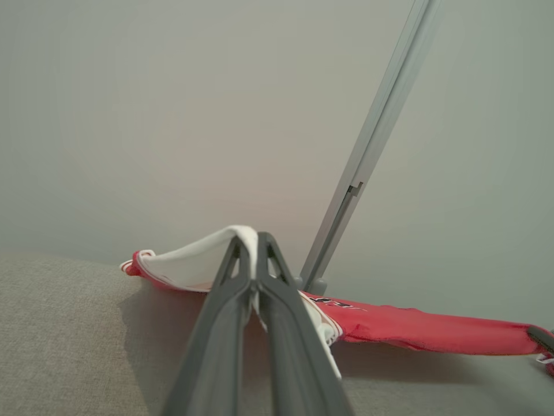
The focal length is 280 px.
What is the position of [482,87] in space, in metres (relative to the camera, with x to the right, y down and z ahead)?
(0.425, -0.249, 0.599)

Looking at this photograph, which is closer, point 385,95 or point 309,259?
point 385,95

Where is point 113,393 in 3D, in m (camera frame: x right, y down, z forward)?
(-0.110, 0.126, 0.185)

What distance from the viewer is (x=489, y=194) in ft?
2.303

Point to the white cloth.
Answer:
(195, 260)

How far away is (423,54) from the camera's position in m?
0.547

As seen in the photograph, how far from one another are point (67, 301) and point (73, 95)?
337 mm

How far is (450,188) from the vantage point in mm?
676

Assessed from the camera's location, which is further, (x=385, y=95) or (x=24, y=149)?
(x=385, y=95)

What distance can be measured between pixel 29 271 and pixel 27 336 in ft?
0.319

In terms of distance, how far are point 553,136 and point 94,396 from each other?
956mm

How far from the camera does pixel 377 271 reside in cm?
73.0

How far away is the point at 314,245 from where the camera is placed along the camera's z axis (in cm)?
65.9

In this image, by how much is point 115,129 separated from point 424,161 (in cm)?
61.8

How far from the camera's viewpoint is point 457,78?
58.2 centimetres

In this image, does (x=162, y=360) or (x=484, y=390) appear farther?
(x=484, y=390)

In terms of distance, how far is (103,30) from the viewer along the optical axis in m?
0.392

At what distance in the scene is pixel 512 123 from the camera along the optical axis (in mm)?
643
